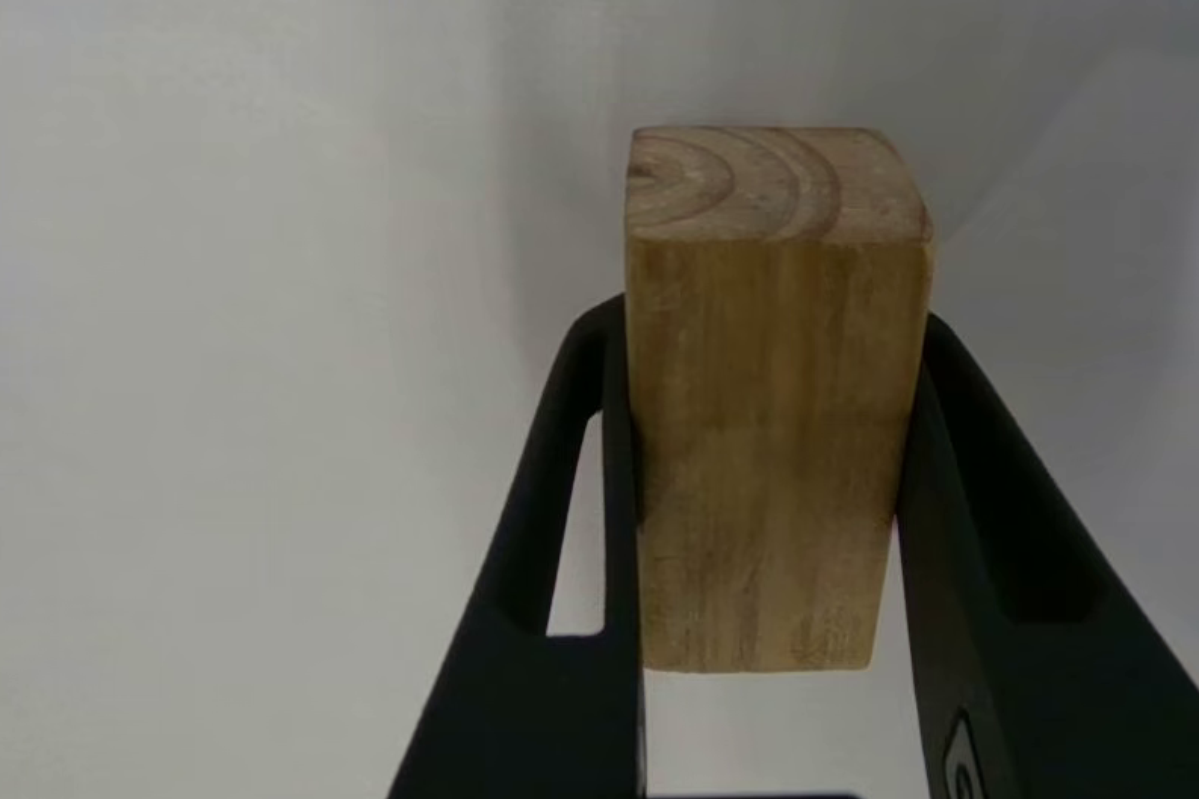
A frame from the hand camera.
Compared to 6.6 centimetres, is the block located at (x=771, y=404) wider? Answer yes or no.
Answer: no
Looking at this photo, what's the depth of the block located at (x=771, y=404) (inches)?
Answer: ~4.1 inches
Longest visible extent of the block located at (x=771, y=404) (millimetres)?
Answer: ~68 millimetres
